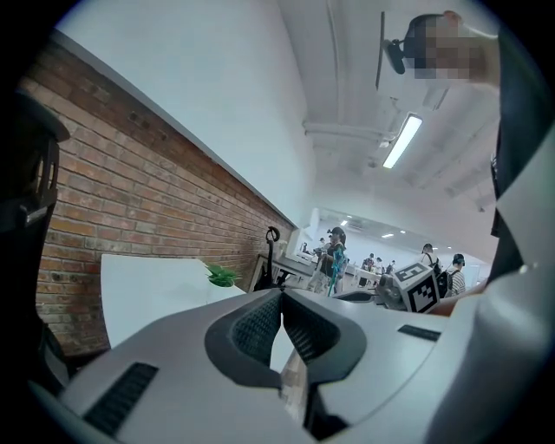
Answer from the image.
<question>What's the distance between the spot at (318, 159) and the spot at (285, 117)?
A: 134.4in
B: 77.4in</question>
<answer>B</answer>
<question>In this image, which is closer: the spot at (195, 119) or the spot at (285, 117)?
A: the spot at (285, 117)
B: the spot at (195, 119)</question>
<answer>B</answer>
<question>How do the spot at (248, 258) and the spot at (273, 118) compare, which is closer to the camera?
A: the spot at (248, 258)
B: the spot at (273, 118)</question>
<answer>B</answer>
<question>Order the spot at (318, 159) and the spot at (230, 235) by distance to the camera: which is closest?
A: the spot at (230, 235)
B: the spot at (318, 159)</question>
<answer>A</answer>
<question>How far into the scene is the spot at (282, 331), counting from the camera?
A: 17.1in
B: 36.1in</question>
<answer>A</answer>
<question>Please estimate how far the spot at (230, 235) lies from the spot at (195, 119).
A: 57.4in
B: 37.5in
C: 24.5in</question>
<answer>B</answer>
